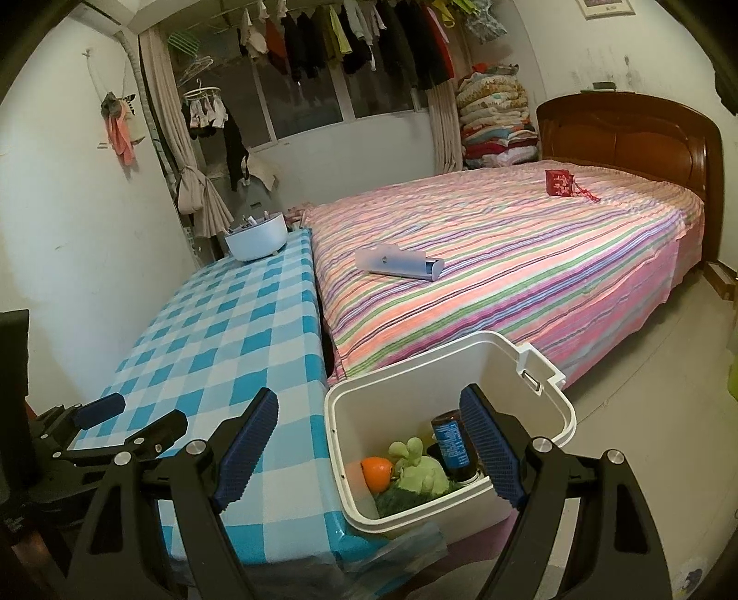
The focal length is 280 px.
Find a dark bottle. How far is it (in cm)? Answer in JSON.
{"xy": [455, 443], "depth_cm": 29.9}
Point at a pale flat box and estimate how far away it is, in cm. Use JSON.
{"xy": [399, 263], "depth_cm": 46.7}
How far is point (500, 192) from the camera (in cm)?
94.2
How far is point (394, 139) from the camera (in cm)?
253.1
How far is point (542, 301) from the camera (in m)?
0.443
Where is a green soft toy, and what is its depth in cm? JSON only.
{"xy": [418, 466], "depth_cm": 29.5}
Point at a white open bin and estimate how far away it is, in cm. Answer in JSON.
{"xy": [549, 406], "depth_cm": 22.4}
